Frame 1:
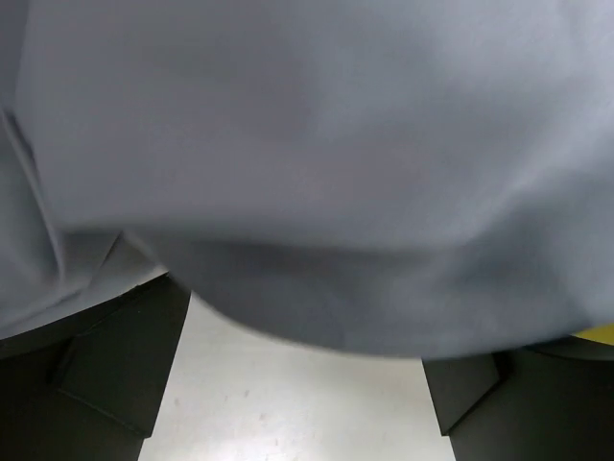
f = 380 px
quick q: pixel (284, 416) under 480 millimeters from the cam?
Yep
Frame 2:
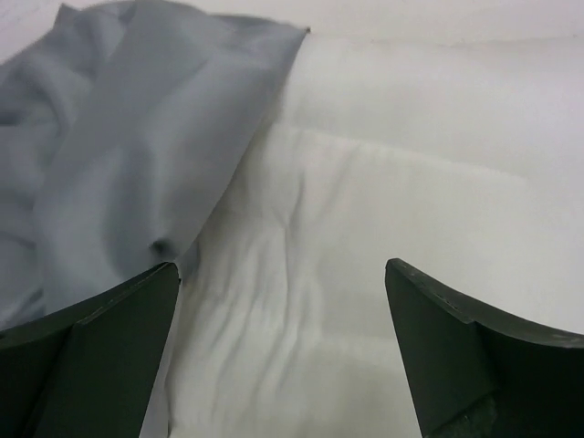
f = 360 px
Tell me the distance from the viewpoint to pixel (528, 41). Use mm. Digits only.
313
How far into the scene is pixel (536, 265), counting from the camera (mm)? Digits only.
249
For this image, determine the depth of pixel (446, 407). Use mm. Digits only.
91
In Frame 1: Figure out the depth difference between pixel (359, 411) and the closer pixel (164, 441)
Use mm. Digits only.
56
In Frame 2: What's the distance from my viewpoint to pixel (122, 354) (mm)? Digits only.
101
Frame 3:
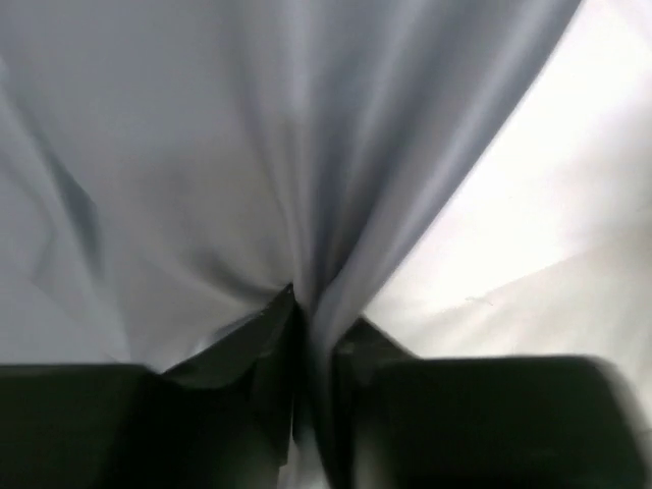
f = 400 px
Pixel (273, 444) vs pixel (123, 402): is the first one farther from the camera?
Yep
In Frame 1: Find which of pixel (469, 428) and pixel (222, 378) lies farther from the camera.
pixel (222, 378)
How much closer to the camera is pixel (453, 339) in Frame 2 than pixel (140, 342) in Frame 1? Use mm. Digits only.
24
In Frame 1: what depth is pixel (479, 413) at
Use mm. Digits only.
88
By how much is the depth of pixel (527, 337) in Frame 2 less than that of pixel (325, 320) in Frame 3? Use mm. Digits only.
47
